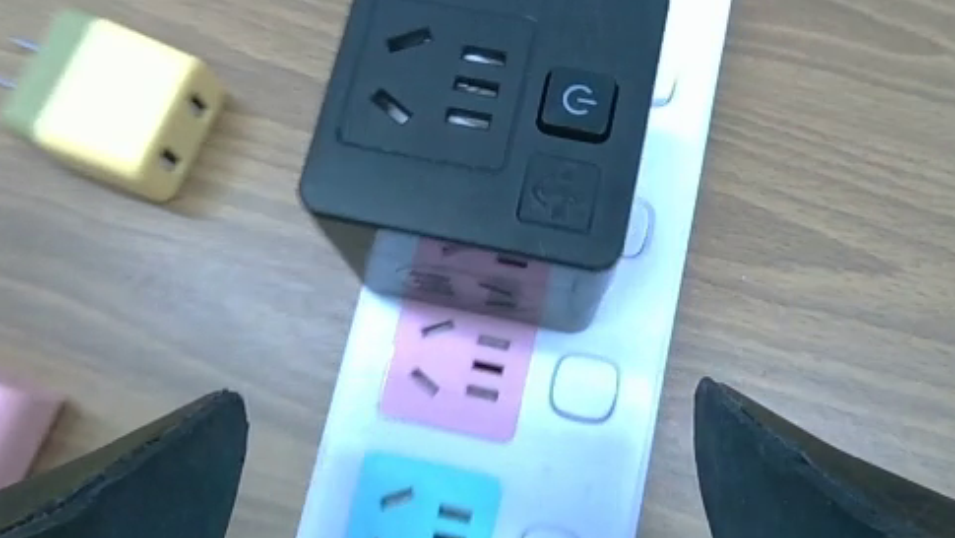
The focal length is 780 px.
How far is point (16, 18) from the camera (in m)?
0.247
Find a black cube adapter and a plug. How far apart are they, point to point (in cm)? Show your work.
Black cube adapter: at (471, 172), depth ≈ 13.8 cm
Plug: at (111, 101), depth ≈ 21.1 cm
Difference across the image ≈ 10.6 cm
Depth difference = 21.1 - 13.8 = 7.3 cm
Total distance = √(difference across the image² + depth difference²) = √(10.6² + 7.3²) = 12.9 cm
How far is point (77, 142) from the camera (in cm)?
21.0
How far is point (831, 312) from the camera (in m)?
0.218
